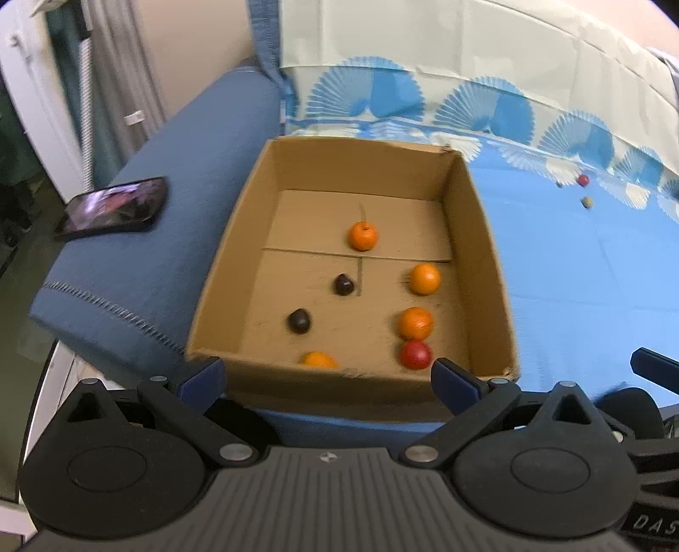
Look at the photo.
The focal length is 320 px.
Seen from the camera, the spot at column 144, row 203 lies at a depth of 289 millimeters.
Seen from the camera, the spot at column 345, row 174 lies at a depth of 470 millimeters.
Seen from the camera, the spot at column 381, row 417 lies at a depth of 309 millimeters.
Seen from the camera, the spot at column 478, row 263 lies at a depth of 335 millimeters.
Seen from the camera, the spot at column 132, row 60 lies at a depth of 608 millimeters.
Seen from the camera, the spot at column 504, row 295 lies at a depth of 265 millimeters.
